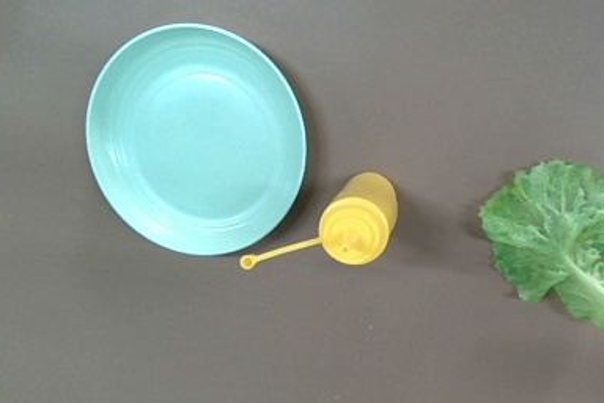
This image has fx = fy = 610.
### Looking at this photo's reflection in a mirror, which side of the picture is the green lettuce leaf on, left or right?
left

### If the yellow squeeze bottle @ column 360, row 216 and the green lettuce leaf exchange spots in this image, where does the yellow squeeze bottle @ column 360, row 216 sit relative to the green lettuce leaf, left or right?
right

